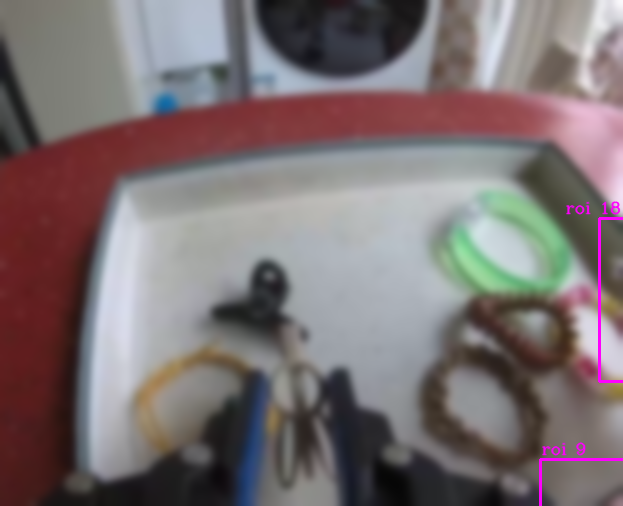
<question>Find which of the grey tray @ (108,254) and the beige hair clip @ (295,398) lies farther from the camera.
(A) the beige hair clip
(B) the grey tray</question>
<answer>B</answer>
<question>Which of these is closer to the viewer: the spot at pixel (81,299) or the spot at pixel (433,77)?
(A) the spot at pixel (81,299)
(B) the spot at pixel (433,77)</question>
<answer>A</answer>
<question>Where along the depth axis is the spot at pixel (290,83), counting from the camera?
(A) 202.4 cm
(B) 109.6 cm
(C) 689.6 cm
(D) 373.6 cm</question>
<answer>B</answer>
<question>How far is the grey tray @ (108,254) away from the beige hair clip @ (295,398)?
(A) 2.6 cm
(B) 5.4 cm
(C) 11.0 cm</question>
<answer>C</answer>
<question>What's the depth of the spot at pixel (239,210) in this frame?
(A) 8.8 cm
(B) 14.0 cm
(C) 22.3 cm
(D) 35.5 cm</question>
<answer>C</answer>
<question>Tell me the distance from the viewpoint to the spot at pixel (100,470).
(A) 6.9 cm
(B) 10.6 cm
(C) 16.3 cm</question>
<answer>B</answer>
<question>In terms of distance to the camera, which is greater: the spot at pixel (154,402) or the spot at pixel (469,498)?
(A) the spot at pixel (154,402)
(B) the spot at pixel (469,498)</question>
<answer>A</answer>
